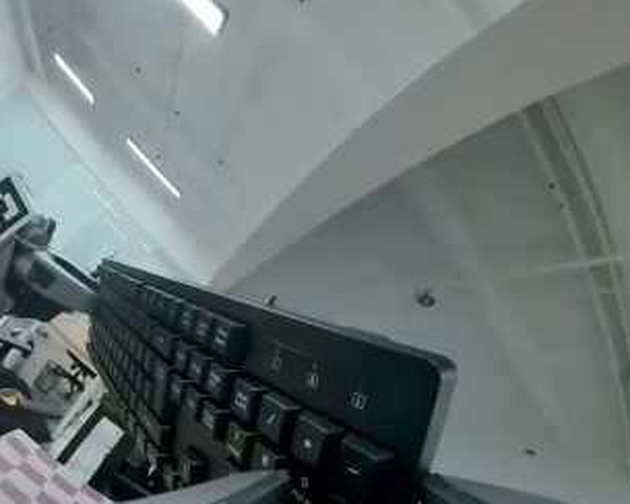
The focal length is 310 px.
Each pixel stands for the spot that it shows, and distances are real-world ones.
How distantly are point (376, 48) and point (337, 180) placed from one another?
70.56 inches

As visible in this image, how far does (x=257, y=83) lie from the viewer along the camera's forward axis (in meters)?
3.524

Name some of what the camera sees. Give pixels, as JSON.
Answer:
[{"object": "keyboard", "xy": [298, 420]}]

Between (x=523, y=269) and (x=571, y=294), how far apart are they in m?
0.509

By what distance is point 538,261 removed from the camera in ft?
8.034

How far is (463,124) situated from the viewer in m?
0.853

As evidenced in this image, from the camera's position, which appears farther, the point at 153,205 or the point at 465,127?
the point at 153,205

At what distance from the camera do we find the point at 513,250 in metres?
2.589

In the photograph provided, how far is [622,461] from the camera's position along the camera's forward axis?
9.054ft

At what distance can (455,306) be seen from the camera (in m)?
3.536

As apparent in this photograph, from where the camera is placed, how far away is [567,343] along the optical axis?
8.516ft

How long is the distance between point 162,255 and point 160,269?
307mm

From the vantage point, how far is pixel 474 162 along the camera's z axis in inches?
94.68

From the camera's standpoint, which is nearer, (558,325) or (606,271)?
(606,271)

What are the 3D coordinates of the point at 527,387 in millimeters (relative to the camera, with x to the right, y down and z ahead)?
(2906, 1750, 3391)

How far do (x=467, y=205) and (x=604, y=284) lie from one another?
53.72 inches

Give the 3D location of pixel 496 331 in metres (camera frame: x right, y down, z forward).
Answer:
(2.177, 0.888, 3.273)

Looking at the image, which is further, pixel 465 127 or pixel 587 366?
pixel 587 366
